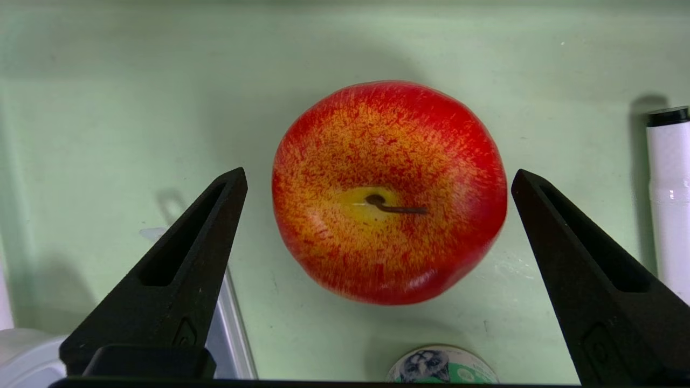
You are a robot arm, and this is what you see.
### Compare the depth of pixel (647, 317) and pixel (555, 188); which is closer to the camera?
pixel (647, 317)

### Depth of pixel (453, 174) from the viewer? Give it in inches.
3.8 inches

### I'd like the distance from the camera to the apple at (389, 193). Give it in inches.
4.0 inches

